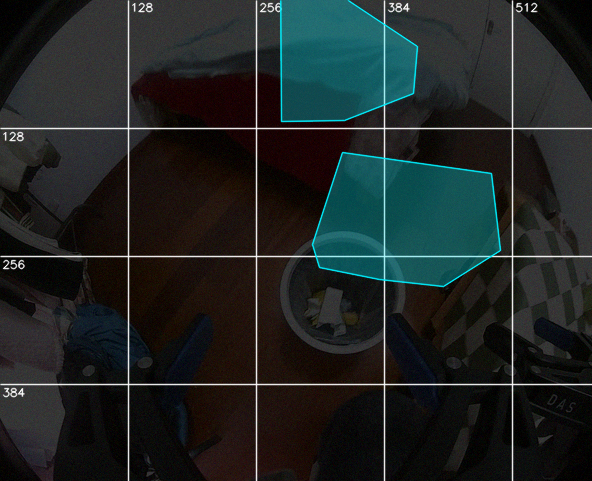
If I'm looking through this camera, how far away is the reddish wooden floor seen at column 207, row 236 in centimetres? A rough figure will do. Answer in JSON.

{"estimate_cm": 82}

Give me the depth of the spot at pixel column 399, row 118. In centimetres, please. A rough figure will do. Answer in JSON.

{"estimate_cm": 43}

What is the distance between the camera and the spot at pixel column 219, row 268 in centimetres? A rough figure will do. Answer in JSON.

{"estimate_cm": 75}

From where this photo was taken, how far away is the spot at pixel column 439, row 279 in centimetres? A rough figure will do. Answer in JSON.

{"estimate_cm": 68}

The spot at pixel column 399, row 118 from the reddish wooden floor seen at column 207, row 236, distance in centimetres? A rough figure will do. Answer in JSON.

{"estimate_cm": 74}

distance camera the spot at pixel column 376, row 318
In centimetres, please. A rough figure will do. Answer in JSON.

{"estimate_cm": 47}

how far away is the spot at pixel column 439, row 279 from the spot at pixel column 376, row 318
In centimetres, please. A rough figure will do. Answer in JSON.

{"estimate_cm": 39}

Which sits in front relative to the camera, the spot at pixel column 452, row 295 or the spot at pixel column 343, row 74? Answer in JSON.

{"estimate": "spot at pixel column 343, row 74"}

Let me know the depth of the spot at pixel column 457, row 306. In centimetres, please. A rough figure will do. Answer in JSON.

{"estimate_cm": 46}

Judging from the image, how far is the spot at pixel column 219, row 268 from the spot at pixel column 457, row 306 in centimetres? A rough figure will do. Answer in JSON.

{"estimate_cm": 74}

